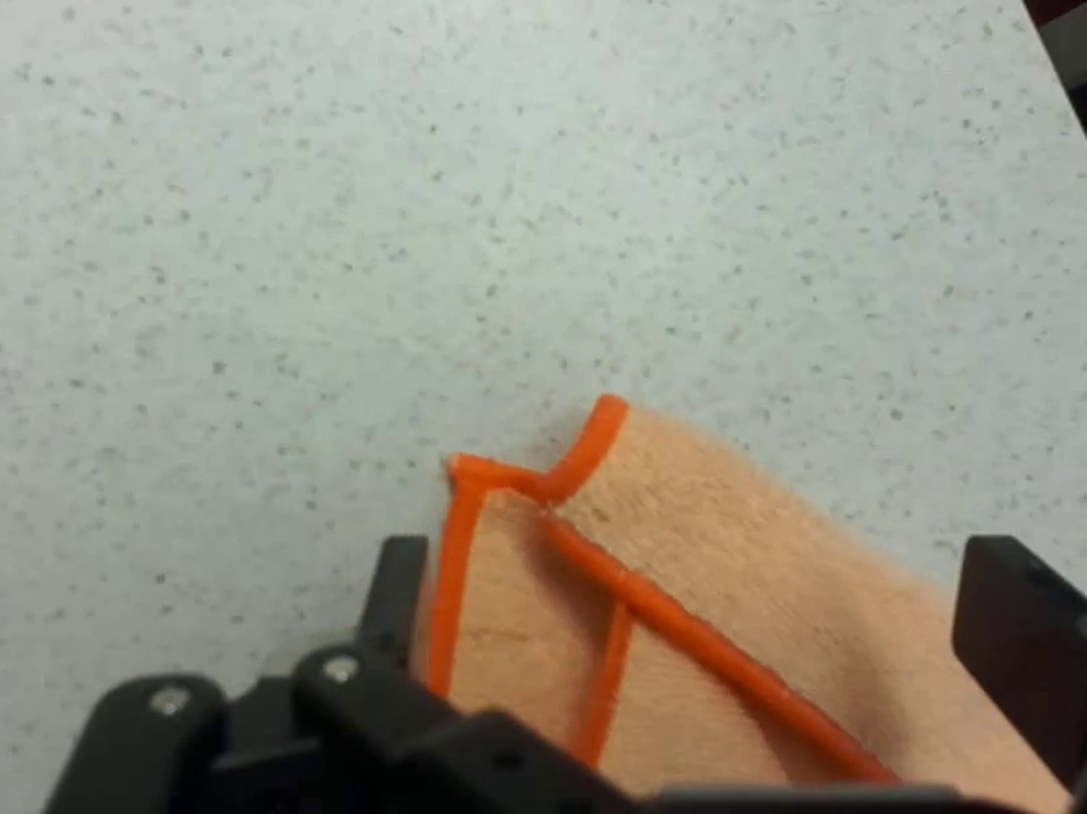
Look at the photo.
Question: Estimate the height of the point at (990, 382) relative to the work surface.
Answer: 0.000 m

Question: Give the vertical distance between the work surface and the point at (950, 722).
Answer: 0.021 m

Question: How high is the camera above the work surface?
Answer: 0.210 m

